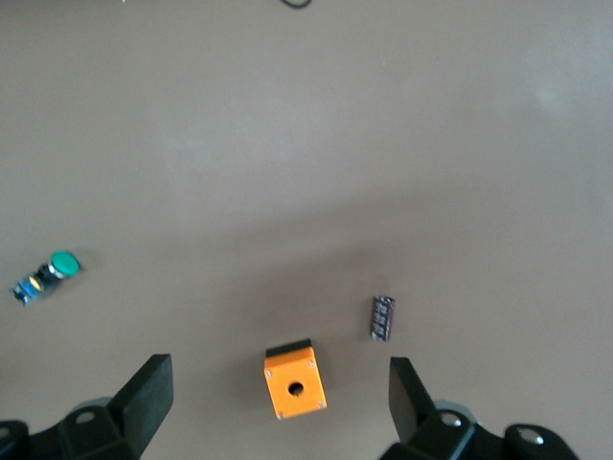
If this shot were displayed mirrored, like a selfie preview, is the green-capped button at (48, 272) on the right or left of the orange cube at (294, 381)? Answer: Right.
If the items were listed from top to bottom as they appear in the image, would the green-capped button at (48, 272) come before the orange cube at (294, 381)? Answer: Yes.
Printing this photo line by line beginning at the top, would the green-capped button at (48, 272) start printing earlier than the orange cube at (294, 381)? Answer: Yes.
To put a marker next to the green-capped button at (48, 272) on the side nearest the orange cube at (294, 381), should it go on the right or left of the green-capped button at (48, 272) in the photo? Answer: Right.
